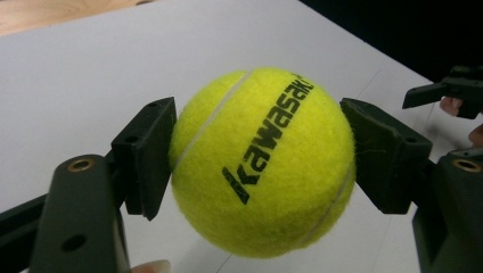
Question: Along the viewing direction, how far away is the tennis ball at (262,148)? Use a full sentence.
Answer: The tennis ball at (262,148) appears at a camera distance of 0.076 m.

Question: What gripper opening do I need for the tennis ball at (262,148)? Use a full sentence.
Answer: A grasp on the tennis ball at (262,148) requires a jaw opening of about 0.065 m.

